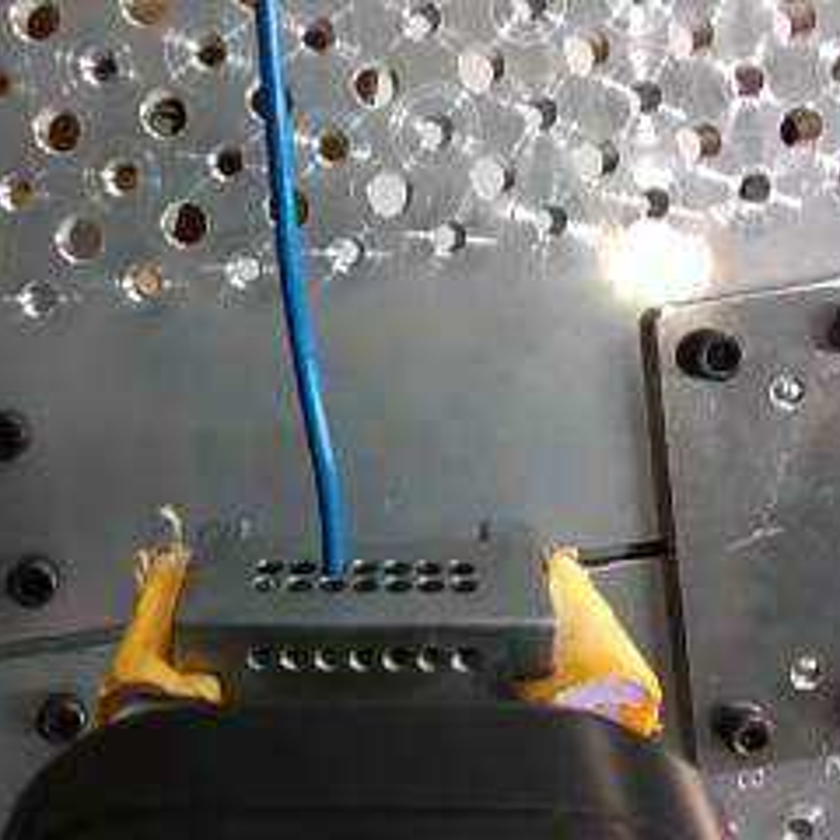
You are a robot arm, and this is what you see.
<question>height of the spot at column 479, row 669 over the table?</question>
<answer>Around 0.106 metres.</answer>
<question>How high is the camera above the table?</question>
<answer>Around 0.208 metres.</answer>
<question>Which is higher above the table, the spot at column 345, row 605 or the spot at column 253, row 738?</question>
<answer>The spot at column 253, row 738.</answer>
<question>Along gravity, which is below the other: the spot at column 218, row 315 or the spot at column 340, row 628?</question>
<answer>The spot at column 218, row 315.</answer>
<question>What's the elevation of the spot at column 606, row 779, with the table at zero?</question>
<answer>Around 0.139 metres.</answer>
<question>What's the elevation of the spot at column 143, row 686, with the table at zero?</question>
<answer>Around 0.107 metres.</answer>
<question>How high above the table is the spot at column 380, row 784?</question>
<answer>Around 0.139 metres.</answer>
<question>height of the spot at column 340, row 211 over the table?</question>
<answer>Around 0.000 metres.</answer>
